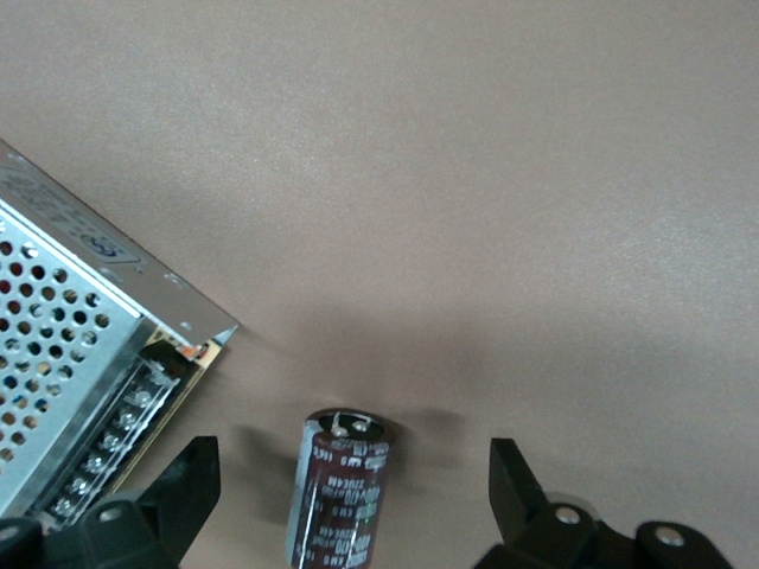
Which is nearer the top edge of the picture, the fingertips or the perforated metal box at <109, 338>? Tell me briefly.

The perforated metal box at <109, 338> is nearer the top of the picture than the fingertips.

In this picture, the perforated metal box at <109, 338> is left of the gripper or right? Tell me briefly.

Measured against the claw, the perforated metal box at <109, 338> lies left.

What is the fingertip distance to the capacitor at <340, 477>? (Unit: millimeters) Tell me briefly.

Straight-line range from the fingertips to the capacitor at <340, 477>: 27 mm.

